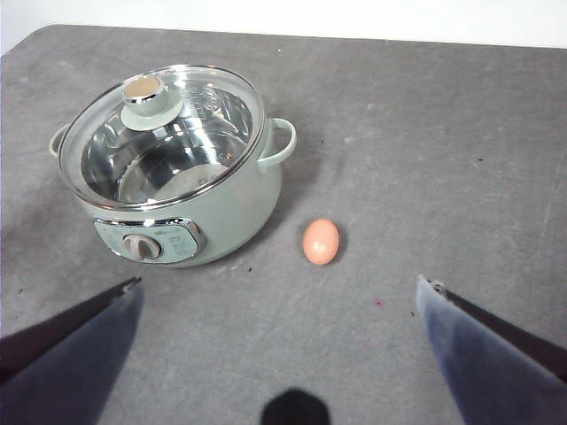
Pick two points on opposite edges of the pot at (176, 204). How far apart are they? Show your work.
Actual size ≈ 22.3 cm
Opposite edges: (93, 220), (266, 109)
Size in the image = √((266 − 93)² + (220 − 109)²) = 206 px
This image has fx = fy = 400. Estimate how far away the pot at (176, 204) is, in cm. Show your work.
Depth = focal length × actual size / size in the image = 400 × 22.3 / 206 = 43.3 cm
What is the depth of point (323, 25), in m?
0.765
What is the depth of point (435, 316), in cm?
12.2
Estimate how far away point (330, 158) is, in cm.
58.2
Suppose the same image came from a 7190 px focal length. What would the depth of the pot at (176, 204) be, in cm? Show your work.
Depth = focal length × actual size / size in the image = 7190 × 22.3 / 206 = 778.3 cm
